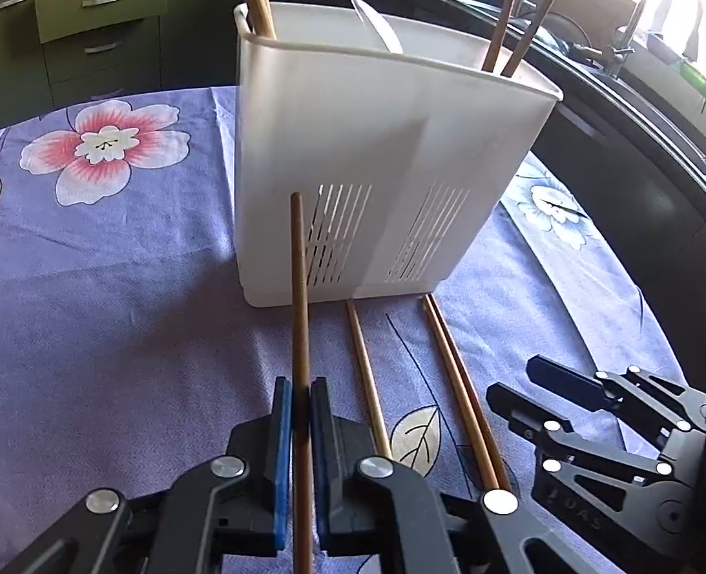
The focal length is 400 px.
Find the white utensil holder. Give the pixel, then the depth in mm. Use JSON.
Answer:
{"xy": [367, 141], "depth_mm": 147}

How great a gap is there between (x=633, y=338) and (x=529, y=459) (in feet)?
0.620

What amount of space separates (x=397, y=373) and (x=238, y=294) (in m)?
0.105

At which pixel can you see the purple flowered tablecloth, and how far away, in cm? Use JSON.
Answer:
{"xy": [108, 309], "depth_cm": 20.1}

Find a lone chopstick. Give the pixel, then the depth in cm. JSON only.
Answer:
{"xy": [367, 381], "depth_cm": 21.5}

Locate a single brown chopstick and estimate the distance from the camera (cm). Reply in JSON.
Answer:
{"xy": [300, 322], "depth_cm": 12.9}

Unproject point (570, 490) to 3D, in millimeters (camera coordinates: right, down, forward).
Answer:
(88, 78, 124)

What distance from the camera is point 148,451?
162 millimetres

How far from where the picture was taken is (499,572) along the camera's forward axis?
0.170 ft

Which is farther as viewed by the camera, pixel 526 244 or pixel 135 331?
pixel 526 244

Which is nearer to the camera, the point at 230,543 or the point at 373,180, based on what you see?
the point at 230,543

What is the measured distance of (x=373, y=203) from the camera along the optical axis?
0.177 meters

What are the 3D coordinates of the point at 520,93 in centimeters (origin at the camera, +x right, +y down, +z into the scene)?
(7.2, -7.9, 14.1)

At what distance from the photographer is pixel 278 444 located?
0.276ft

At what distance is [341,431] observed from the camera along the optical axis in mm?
92

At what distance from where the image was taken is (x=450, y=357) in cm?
23.6

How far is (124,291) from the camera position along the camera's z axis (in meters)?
0.211

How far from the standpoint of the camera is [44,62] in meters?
0.938

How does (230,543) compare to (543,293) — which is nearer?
(230,543)

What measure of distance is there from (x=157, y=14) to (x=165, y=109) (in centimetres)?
116.7
